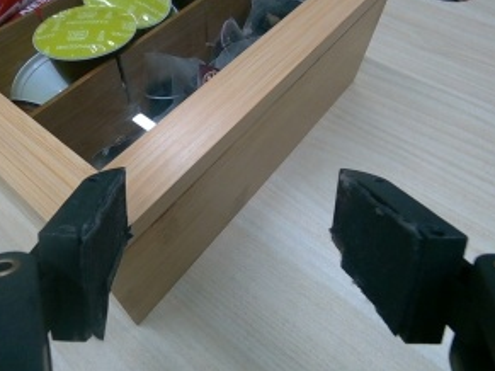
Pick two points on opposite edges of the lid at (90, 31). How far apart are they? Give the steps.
Actual span: about 5.3 cm
Endpoints: (32, 38), (135, 27)
Span in the image = sqrt((135 - 32)^2 + (38 - 27)^2) = 104 px
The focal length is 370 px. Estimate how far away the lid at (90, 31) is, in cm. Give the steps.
Distance = focal length * actual span / span in the image = 370 * 5.3 / 104 = 18.9 cm
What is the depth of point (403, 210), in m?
0.074
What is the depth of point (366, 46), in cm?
25.1
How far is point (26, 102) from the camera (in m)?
0.196
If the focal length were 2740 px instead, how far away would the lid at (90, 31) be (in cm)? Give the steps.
Distance = focal length * actual span / span in the image = 2740 * 5.3 / 104 = 139.6 cm
